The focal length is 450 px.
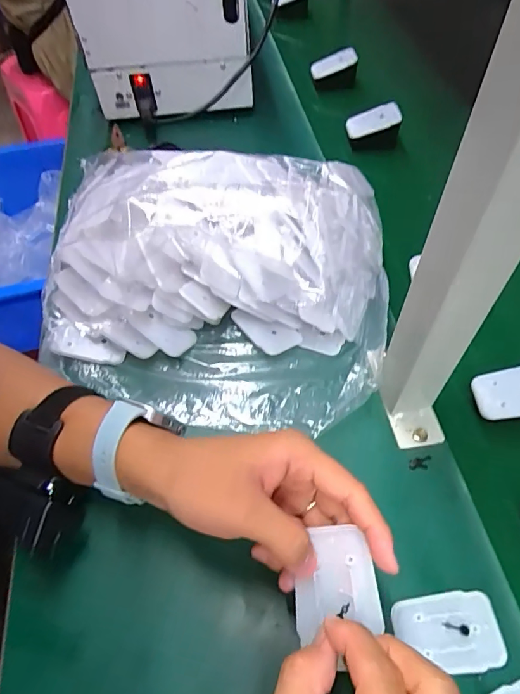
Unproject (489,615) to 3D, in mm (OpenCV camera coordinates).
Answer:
(153, 179, 288)

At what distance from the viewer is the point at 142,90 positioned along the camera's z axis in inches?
24.88

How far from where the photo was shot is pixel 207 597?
31.4 cm

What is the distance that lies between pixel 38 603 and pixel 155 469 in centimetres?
15.3

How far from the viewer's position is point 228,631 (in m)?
0.298

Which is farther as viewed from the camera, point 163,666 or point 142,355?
point 142,355

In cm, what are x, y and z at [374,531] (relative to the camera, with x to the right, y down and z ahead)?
(6.1, 9.9, 23.4)

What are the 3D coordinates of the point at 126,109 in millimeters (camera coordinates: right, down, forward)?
(-186, -331, 648)

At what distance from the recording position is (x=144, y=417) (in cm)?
29.1

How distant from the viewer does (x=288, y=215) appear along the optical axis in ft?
1.301

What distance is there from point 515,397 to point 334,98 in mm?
562

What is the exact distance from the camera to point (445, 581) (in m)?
0.301

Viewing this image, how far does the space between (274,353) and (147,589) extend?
0.214 metres

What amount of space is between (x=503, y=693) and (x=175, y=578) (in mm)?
225

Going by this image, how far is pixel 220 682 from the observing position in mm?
278

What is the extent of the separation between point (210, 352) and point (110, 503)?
0.157 meters

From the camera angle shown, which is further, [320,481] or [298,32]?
[298,32]

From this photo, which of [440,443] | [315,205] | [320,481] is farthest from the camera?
[315,205]

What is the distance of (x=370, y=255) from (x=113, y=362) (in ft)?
0.865

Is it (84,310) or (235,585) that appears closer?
(235,585)

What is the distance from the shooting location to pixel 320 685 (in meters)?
0.192

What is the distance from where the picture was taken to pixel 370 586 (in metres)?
0.230

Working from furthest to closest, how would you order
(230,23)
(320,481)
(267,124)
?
(267,124) > (230,23) > (320,481)
